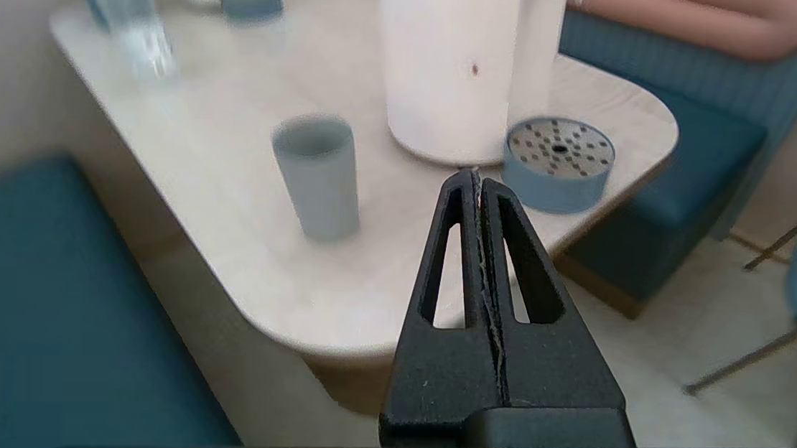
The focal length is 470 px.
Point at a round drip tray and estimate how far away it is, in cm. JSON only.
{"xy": [560, 163], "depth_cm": 52.9}
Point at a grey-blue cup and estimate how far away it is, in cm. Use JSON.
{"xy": [317, 175], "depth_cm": 43.5}
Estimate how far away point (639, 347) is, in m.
1.253
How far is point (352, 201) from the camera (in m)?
0.483
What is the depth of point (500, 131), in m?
0.543
